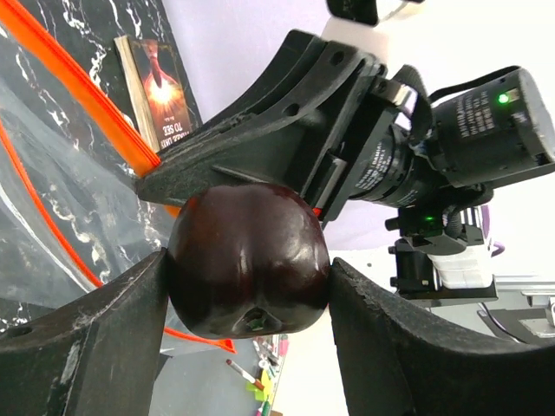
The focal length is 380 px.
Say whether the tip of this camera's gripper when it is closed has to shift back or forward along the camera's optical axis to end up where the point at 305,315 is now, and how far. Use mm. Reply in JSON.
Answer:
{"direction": "back", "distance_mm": 23}

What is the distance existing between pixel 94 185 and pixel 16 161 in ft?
0.351

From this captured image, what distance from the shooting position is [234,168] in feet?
0.601

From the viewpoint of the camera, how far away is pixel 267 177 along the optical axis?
0.197 metres

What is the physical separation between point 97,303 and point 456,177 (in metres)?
0.215

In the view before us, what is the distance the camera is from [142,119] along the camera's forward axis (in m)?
0.540

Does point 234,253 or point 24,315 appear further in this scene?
point 24,315

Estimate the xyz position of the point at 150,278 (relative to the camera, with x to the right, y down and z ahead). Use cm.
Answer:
(-4.0, 2.2, 11.5)

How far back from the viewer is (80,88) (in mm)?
140

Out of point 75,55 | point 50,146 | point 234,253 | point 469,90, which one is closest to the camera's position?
point 234,253

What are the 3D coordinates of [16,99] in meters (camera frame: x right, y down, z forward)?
(-0.264, -0.110, 0.360)

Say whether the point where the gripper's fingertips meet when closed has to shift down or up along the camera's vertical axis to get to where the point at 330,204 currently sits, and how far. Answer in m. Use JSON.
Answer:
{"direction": "up", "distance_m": 0.022}

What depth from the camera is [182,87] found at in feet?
2.214

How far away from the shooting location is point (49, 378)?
5.8 cm

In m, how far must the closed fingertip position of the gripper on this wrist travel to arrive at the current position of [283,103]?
0.080

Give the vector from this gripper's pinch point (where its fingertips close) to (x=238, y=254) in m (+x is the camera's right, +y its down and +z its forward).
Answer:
(0.000, -0.006, -0.030)

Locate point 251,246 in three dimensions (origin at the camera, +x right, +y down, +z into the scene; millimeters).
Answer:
(-8, 12, 120)

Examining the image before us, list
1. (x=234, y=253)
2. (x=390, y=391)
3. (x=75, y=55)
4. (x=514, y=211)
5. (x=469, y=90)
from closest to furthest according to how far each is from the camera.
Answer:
1. (x=390, y=391)
2. (x=234, y=253)
3. (x=469, y=90)
4. (x=75, y=55)
5. (x=514, y=211)

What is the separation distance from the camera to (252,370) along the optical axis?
86.7cm

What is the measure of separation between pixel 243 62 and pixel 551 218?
26.18 inches

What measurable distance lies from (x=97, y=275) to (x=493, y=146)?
0.424 meters

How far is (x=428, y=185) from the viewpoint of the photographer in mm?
264

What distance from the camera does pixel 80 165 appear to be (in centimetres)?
43.1

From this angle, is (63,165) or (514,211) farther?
(514,211)

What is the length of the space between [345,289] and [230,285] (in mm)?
35

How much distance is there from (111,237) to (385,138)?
38.1cm
